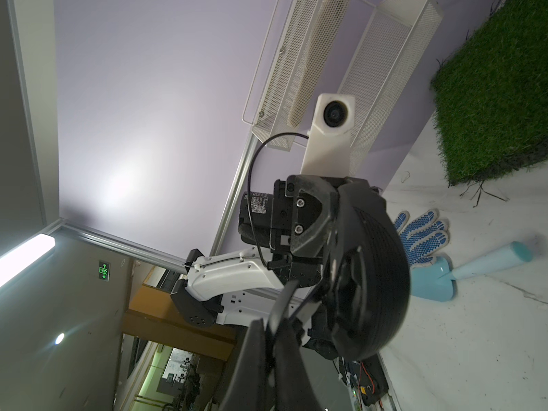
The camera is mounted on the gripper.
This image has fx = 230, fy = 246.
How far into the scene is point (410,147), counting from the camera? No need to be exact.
Maybe 66cm.
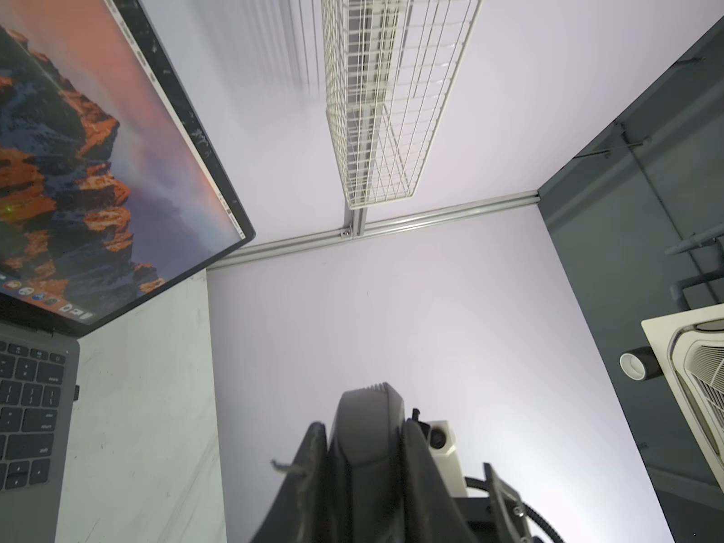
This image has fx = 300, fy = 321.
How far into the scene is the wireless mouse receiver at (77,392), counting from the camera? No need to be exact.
Maybe 31cm.
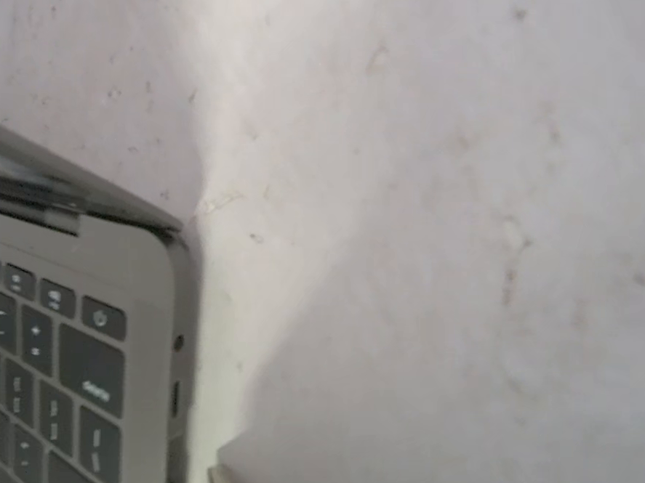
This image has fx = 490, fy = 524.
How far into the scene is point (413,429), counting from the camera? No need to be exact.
Maybe 9cm.
